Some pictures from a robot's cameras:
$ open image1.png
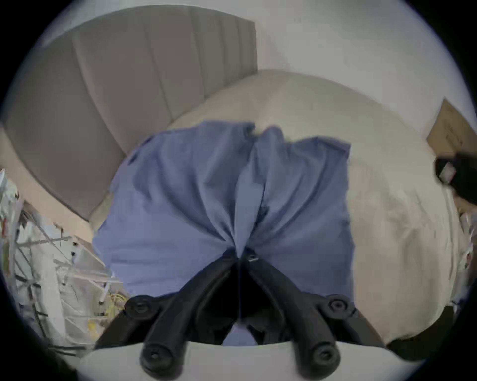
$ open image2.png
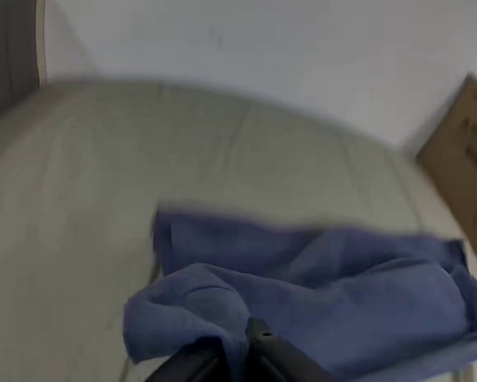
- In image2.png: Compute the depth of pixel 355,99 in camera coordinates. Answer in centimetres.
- 74.2 cm.
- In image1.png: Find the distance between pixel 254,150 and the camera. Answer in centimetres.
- 20.4 cm.
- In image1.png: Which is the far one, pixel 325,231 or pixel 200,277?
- Pixel 325,231.
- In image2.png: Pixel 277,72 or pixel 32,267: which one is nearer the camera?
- Pixel 32,267.
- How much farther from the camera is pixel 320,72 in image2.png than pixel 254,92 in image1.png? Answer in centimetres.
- 24.2 cm.
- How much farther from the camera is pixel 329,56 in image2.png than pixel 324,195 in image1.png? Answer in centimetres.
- 46.1 cm.
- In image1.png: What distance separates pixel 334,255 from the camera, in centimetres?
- 14.2 cm.
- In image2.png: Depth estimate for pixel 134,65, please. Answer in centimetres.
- 64.5 cm.
